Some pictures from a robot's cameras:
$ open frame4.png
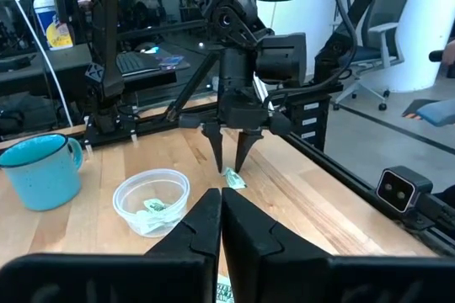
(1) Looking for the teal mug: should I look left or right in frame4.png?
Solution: left
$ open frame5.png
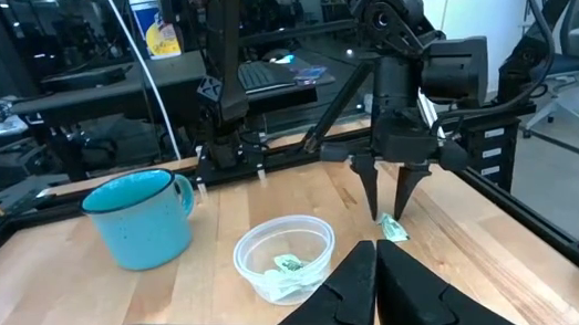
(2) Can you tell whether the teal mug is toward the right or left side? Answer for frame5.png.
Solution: left
